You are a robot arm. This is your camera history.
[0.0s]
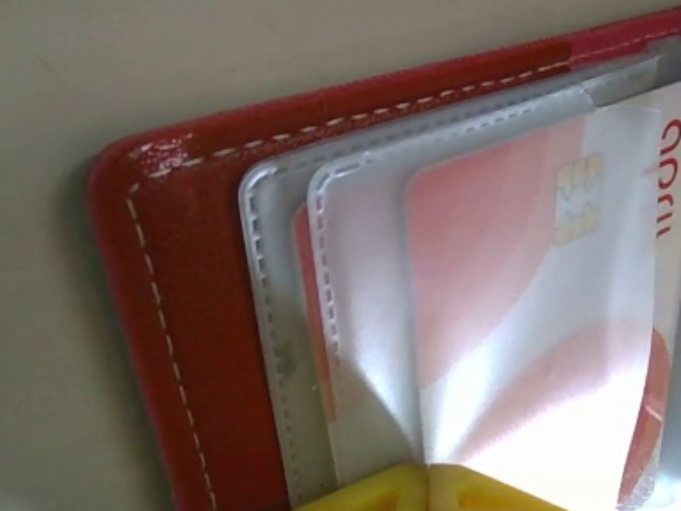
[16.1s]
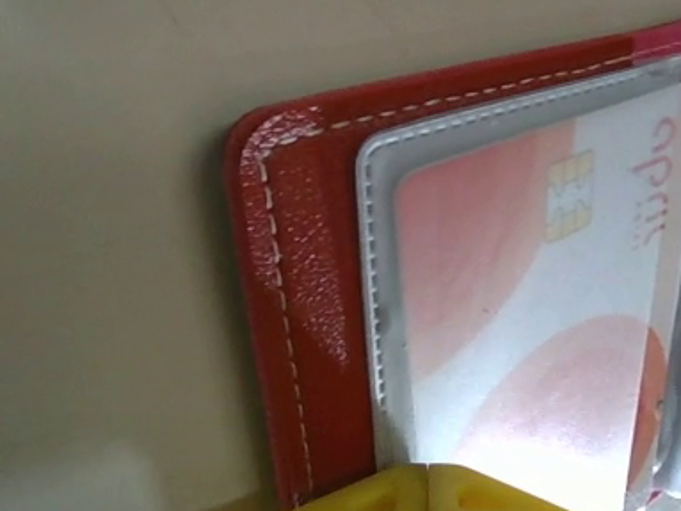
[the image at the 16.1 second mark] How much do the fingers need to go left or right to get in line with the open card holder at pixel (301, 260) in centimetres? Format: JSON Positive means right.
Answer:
{"right_cm": -1.3}
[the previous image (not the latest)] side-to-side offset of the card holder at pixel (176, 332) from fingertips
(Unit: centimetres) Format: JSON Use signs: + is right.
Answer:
{"right_cm": -2.4}
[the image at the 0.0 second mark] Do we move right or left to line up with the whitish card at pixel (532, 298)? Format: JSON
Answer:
{"result": "right"}
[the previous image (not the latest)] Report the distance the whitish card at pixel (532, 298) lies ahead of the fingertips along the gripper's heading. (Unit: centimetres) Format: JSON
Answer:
{"result_cm": 1.1}
